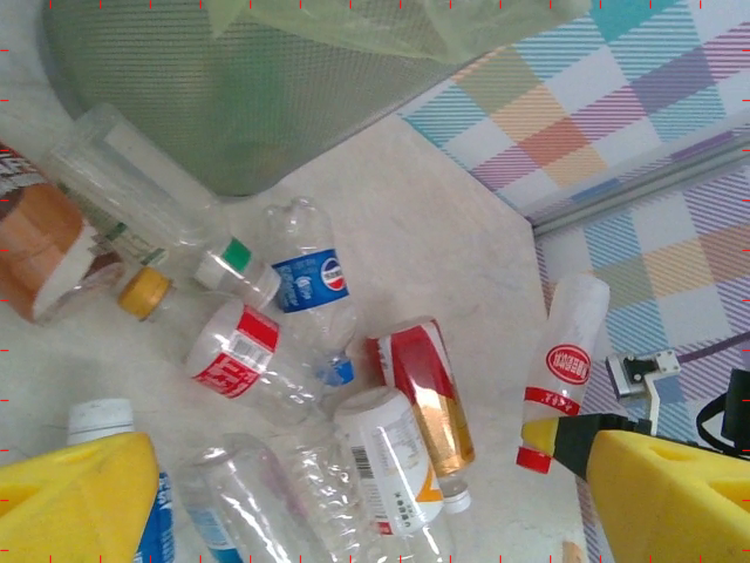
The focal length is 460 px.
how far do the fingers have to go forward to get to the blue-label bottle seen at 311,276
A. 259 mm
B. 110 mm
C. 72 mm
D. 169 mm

A

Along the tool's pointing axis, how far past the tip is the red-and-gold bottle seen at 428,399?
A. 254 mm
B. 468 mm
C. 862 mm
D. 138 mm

A

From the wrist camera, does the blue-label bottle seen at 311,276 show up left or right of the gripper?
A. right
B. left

B

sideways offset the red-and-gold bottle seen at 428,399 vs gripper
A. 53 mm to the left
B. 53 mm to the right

B

